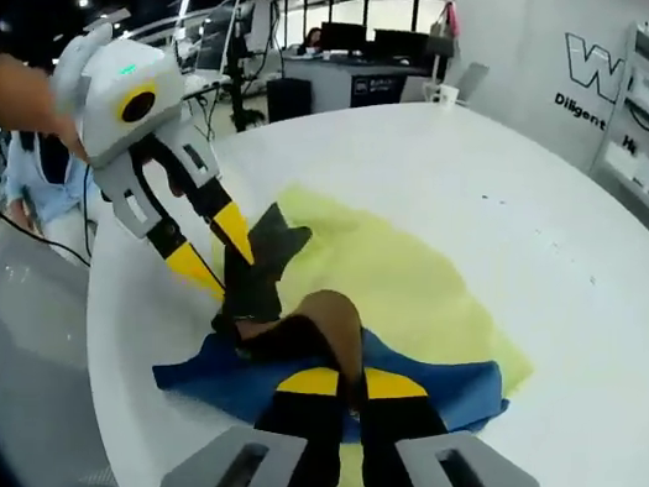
Estimate depth: the surface at <440, 56>.
A: 301.0 centimeters B: 180.5 centimeters C: 836.8 centimeters D: 501.9 centimeters
B
Please report the distance between the lens and the surface at <525, 97>.
A: 108.6 centimeters B: 153.2 centimeters
B
camera to the surface at <393, 376> distance pls
A: 2.3 centimeters B: 3.6 centimeters C: 9.1 centimeters D: 5.7 centimeters
C
camera to the surface at <518, 260> distance pls
A: 26.5 centimeters B: 38.0 centimeters C: 54.6 centimeters D: 78.5 centimeters
A
is the camera less than 30 centimeters away from the surface at <257, 173>
A: Yes B: No
B
Which has the larger depth value, the surface at <330, 315> or the surface at <189, 318>?
A: the surface at <330, 315> B: the surface at <189, 318>
B
